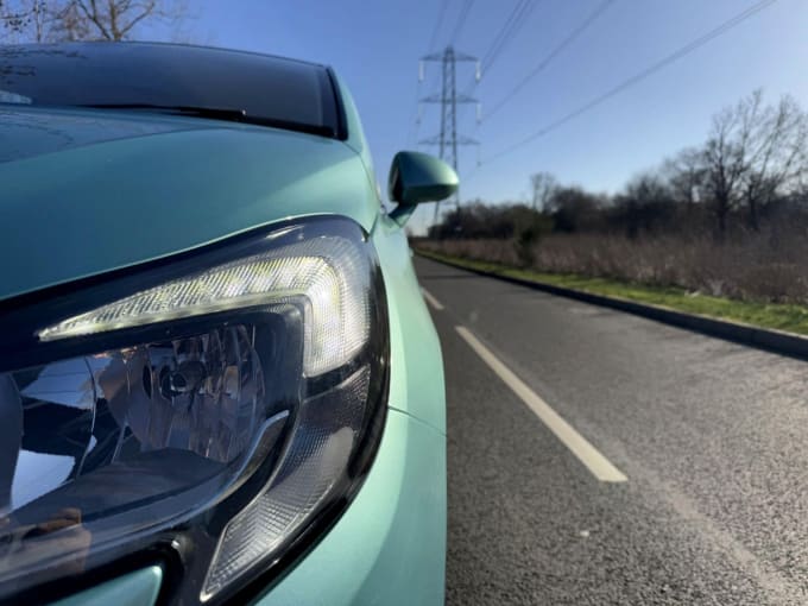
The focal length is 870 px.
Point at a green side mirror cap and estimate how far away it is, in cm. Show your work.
Location: (420, 178)
Endpoints: (390, 177), (458, 181)
Apparent size = sqrt((458 - 390)^2 + (181 - 177)^2) = 68 px
Real size ≈ 18.1 cm
Depth = focal length * real size / apparent size = 870 * 18.1 / 68 = 231.6 cm
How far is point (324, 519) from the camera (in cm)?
122.4
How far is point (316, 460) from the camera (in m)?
1.245
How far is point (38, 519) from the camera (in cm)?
114.7
